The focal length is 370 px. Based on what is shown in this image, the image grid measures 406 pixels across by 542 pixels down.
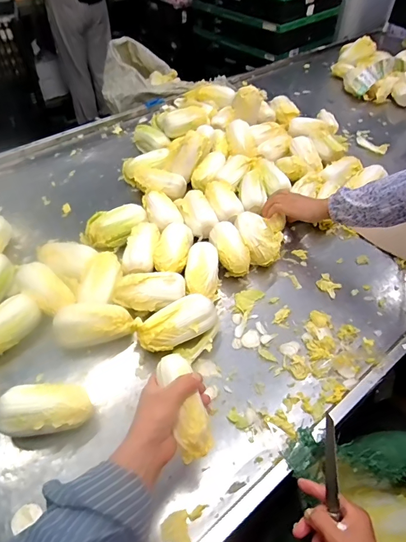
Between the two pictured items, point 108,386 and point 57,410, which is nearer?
point 57,410

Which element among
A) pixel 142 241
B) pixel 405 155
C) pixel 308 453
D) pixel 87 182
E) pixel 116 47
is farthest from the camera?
pixel 116 47

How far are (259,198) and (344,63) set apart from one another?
32.75 inches

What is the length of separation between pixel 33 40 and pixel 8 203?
1.774 meters

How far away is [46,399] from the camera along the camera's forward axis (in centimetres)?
55.5

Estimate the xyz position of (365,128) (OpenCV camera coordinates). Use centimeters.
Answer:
(51.2, -45.0, 118.1)

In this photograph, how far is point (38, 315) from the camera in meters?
0.685

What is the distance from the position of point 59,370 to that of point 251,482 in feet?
1.191

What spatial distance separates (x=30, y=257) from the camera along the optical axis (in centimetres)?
84.8

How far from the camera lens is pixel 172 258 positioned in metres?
0.748

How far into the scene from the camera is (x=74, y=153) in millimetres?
1092

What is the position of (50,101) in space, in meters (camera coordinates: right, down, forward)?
(-0.997, -1.107, 2.443)

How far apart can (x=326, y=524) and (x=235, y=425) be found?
0.189m

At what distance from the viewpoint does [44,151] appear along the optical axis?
1.085 metres

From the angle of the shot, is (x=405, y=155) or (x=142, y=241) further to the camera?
(x=405, y=155)

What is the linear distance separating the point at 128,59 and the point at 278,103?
0.689 meters

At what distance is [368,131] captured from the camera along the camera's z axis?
1.137 m

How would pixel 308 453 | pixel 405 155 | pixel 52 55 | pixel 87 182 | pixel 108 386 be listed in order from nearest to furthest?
pixel 308 453 → pixel 108 386 → pixel 87 182 → pixel 405 155 → pixel 52 55

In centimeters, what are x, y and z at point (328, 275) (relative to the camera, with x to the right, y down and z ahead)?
(26.6, 0.9, 79.1)

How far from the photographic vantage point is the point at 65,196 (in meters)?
0.961

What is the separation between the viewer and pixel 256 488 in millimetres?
528

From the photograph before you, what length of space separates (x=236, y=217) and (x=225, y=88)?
614mm

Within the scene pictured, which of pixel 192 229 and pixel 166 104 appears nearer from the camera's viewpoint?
pixel 192 229
